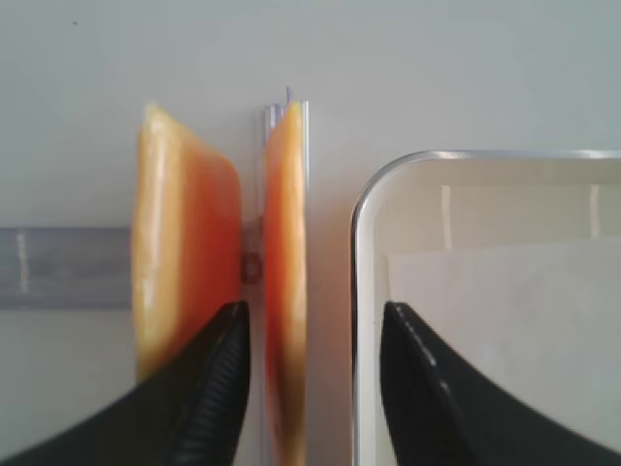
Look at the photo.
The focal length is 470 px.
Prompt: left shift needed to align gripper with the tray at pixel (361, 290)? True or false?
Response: false

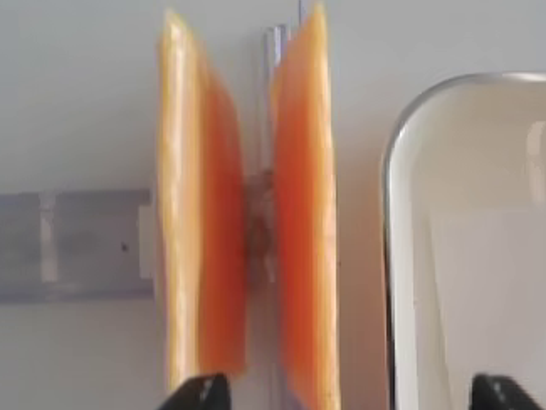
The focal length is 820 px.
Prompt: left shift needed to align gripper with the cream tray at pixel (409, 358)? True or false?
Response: false

